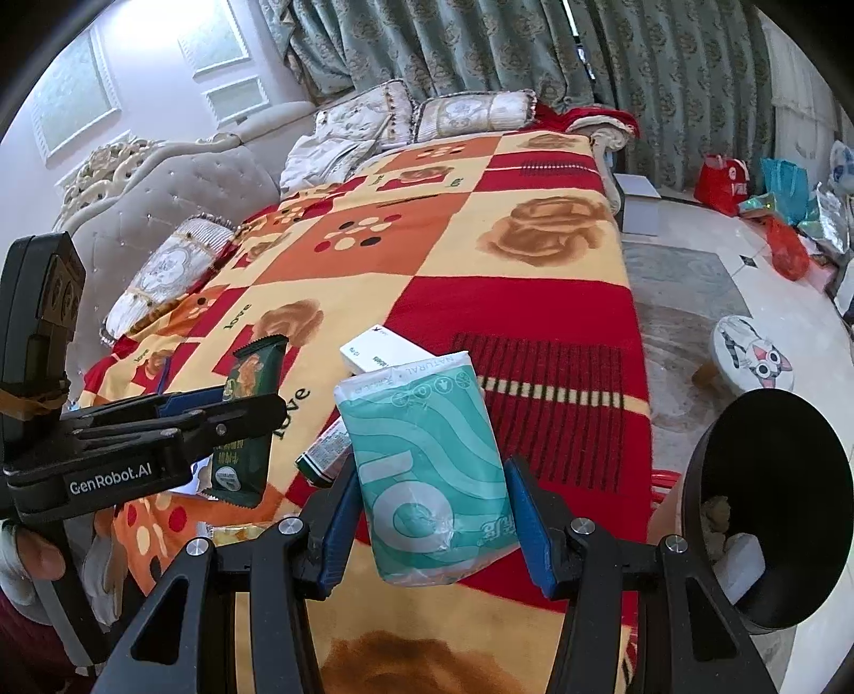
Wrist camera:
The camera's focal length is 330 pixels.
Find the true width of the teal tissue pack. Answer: 47 millimeters or so.
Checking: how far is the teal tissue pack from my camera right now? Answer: Around 102 millimeters.
